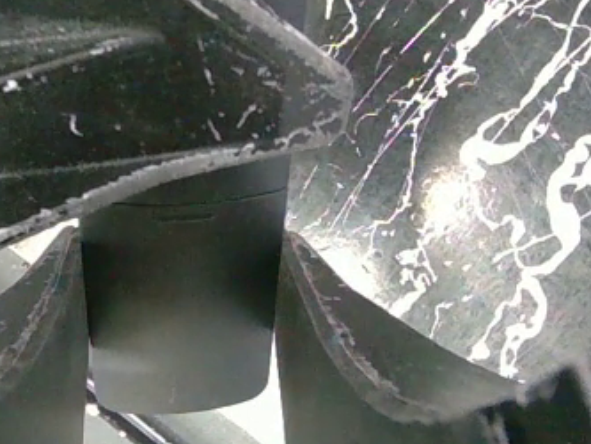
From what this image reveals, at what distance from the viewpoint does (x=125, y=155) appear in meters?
0.095

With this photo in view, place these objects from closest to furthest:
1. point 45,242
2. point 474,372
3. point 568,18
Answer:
point 474,372, point 568,18, point 45,242

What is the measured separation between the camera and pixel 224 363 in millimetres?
142

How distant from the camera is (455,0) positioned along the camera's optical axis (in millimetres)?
328

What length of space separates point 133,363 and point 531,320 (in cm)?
24.6

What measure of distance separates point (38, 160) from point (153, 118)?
0.056ft

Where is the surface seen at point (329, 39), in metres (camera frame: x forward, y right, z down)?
(0.337, 0.016, -0.089)

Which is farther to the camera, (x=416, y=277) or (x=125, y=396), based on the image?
(x=416, y=277)

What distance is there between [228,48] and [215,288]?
5.5 centimetres

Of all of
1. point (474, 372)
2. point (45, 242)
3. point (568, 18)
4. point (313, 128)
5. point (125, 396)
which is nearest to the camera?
point (474, 372)

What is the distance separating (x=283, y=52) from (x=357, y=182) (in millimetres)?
253

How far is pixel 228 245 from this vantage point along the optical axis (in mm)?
126

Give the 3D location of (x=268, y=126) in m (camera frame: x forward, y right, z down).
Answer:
(0.100, -0.004, -0.014)

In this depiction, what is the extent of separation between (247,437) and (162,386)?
0.790 feet

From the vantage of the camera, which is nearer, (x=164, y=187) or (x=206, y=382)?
(x=164, y=187)

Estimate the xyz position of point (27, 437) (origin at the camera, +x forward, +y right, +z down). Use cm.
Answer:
(7.6, -3.0, 2.4)

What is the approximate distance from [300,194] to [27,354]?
271 millimetres

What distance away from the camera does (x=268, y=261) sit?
0.440 ft

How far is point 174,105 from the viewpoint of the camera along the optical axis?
9.2 centimetres

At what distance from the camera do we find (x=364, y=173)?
0.342 meters

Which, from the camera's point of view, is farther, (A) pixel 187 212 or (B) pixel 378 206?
(B) pixel 378 206

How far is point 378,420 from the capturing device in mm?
61

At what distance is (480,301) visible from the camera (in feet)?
1.120
